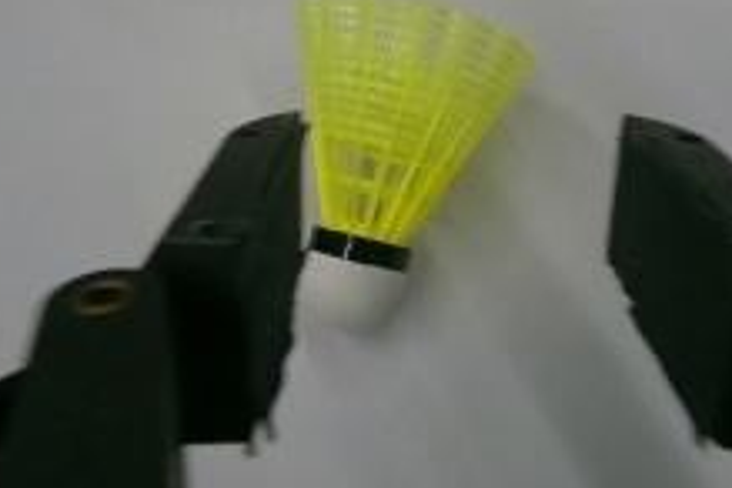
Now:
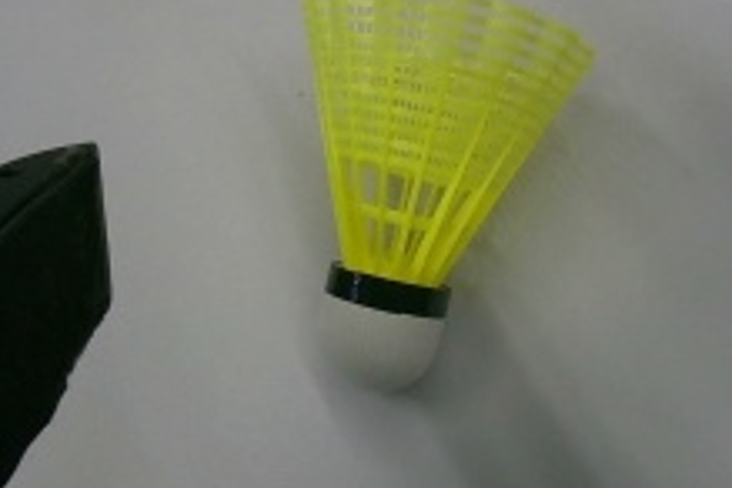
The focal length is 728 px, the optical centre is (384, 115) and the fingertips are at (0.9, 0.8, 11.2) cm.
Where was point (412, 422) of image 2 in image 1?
[377, 361]
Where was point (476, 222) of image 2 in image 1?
[435, 193]
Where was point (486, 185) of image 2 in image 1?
[442, 162]
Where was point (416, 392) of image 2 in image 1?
[381, 335]
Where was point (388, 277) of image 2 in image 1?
[360, 234]
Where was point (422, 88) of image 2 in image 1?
[392, 81]
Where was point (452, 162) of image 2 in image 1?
[415, 142]
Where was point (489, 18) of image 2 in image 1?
[448, 25]
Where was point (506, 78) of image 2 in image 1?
[460, 75]
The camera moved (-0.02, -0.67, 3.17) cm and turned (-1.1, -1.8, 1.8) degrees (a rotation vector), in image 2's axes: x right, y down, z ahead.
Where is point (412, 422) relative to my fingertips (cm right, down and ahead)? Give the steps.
Match in image 1: (377, 361)
Lens distortion: small
Corrected for the turn = (377, 361) rotated by (1.1, 1.8, -1.8) degrees = (407, 345)
Shift in y = 345 - 422 = -77 px
Pixels from centre = 345 - 115 = 230 px
Depth = (focal length · move down - pixels from centre · move ahead) / shift = (728 · (-0.67) - 230 · 3.17) / (-77) = (-487.76 - 729.1) / (-77) = -1216.86 / (-77) = 15.8 cm
Right of the camera = (x - centre x) · depth / focal length = (412 - 384) · 15.8 / 728 = 0.6 cm
Down from the camera = (y - centre y) · depth / focal length = (422 - 115) · 15.8 / 728 = 6.7 cm
Offset = (right, down, depth) - fingertips = (0.6, 6.7, 15.8) - (0.9, 0.8, 11.2) = (-0.3, 5.9, 4.6) cm
Between the fingers? no
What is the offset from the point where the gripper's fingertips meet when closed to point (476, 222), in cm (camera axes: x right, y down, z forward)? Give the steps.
Match in image 1: (435, 193)
Lens distortion: small
Corrected for the turn = (435, 193) rotated by (1.1, 1.8, -1.8) degrees = (460, 177)
Shift in y = 177 - 222 = -45 px
Pixels from centre = 177 - 115 = 62 px
Depth = (focal length · move down - pixels from centre · move ahead) / shift = (728 · (-0.67) - 62 · 3.17) / (-45) = (-487.76 - 196.54) / (-45) = -684.3 / (-45) = 15.2 cm
Right of the camera = (x - centre x) · depth / focal length = (476 - 384) · 15.2 / 728 = 1.9 cm
Down from the camera = (y - centre y) · depth / focal length = (222 - 115) · 15.2 / 728 = 2.2 cm
Offset = (right, down, depth) - fingertips = (1.9, 2.2, 15.2) - (0.9, 0.8, 11.2) = (1.0, 1.4, 4.0) cm
Between the fingers? no
